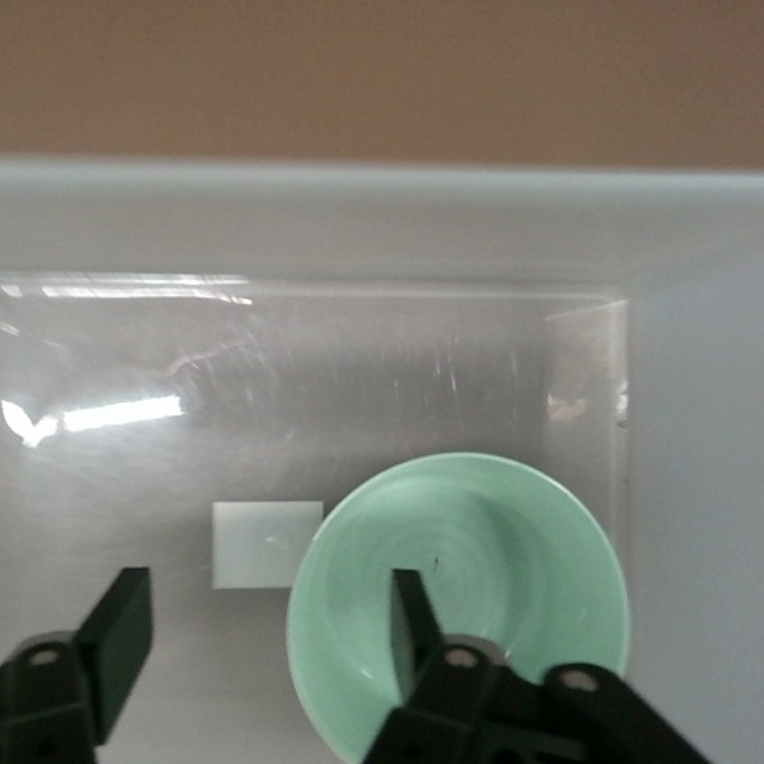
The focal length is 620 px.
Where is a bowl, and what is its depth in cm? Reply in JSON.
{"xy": [494, 557], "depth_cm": 26.0}
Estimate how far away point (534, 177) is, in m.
0.17
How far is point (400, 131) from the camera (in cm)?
26.3
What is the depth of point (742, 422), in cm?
20.6
